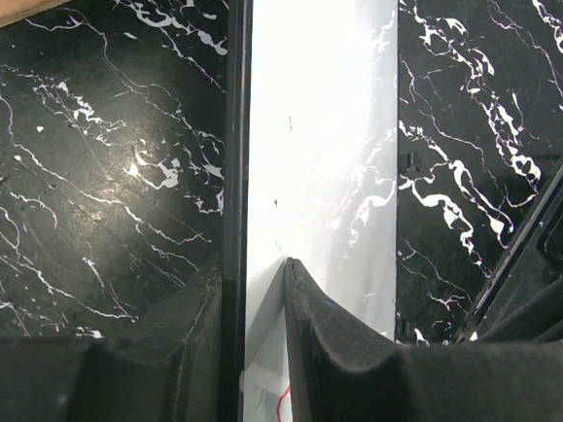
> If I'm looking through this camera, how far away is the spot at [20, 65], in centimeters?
30.2 cm.
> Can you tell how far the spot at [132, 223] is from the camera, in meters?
0.326 m.
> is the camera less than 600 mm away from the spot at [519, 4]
Yes.
